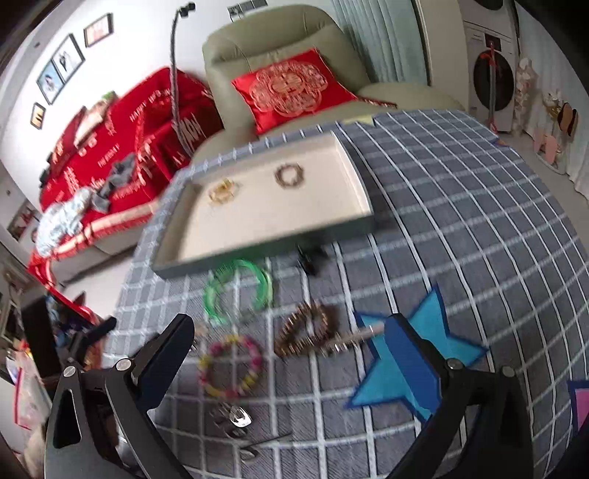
| camera range to the spot at column 281, row 65 | 28.6 inches. |
| additional distance the spot at column 249, row 60 beyond the spot at column 336, row 400 | 25.5 inches. |
| real distance the spot at column 267, row 130 to the spot at column 195, row 414 | 33.6 inches. |
| estimated depth of the spot at column 267, row 130 | 30.0 inches. |
| the spot at column 405, row 290 distance from viewpoint | 7.3 inches. |
| the spot at column 195, row 414 camera distance | 6.7 inches. |
| distance from camera to the spot at column 157, row 304 | 10.9 inches. |
